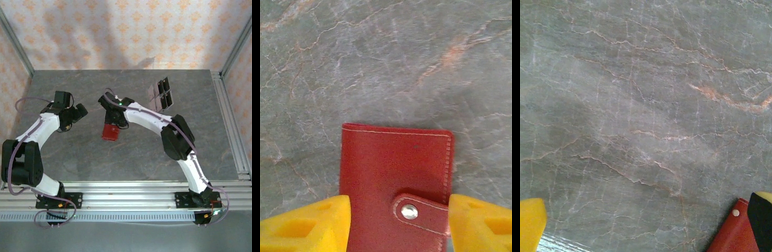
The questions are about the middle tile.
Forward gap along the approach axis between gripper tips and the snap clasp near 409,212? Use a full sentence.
Only counting the approach direction, the snap clasp near 409,212 is forward of the fingertip plane by 0.03 m.
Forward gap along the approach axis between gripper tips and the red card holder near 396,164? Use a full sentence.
Only counting the approach direction, the red card holder near 396,164 is forward of the fingertip plane by 0.05 m.
